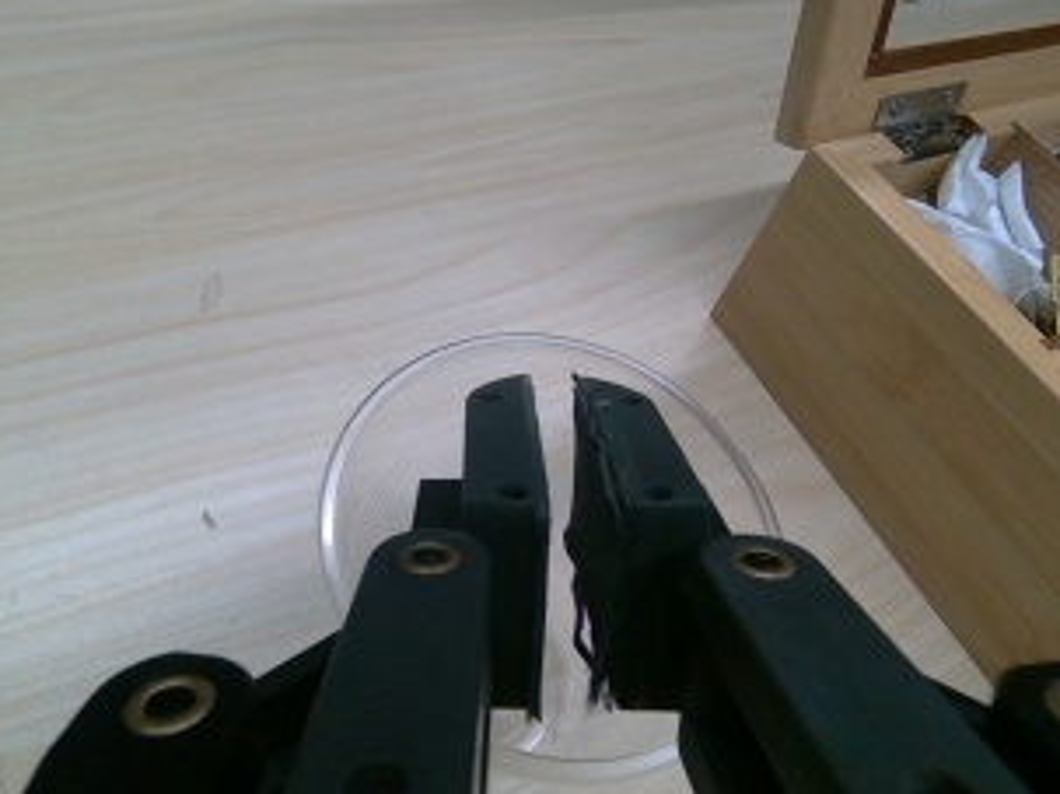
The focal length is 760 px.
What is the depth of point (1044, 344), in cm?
18.2
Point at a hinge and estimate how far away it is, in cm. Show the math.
Pixel: (918, 117)
Edges: (919, 94), (933, 155)
Size in pixels = sqrt((933 - 919)^2 + (155 - 94)^2) = 63 px
Actual size: about 1.9 cm
Depth = focal length * actual size / size in pixels = 760 * 1.9 / 63 = 22.9 cm
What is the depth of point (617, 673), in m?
0.083
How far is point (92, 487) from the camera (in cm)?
20.5
